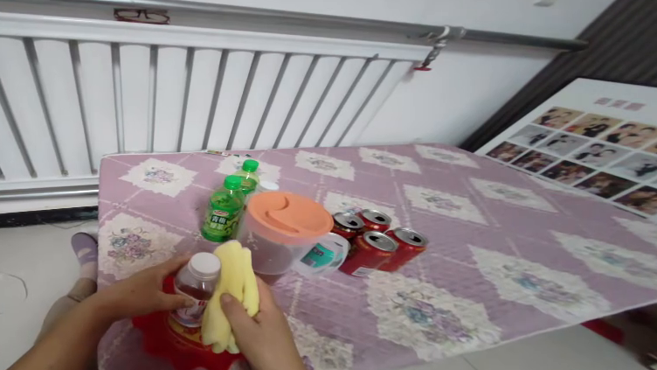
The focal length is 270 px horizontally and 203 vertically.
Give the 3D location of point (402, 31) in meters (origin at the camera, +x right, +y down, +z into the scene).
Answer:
(0.208, -0.655, 1.122)

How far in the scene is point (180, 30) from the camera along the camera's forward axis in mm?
599

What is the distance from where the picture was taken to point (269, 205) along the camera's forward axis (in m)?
0.44

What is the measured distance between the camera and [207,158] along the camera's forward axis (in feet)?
2.88

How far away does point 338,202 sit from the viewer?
0.87 metres

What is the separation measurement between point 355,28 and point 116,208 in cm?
100.8

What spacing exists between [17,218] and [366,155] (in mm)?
1467

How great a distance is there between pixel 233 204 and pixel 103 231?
0.942ft

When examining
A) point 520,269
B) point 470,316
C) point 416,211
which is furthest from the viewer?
point 416,211

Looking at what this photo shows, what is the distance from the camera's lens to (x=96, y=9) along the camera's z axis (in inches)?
18.30

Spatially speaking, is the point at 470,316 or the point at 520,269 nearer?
the point at 470,316

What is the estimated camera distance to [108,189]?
1.854 feet

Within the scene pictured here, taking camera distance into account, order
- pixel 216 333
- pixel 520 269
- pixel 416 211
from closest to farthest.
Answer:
pixel 216 333 < pixel 520 269 < pixel 416 211

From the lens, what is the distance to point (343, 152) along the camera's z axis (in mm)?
1261

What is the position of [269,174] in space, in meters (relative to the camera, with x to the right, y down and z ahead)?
(-0.166, -0.042, 0.902)

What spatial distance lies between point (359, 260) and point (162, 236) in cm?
37.9

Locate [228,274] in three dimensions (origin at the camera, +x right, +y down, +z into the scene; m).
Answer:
(-0.106, 0.142, 0.319)

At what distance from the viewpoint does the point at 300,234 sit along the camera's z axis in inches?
15.99

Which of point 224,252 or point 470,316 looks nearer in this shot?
point 224,252

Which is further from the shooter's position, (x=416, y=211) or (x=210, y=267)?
(x=416, y=211)

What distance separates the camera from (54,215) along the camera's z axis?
2.555 ft

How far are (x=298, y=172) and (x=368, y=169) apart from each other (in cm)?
27.3

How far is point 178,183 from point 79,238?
1.570 ft
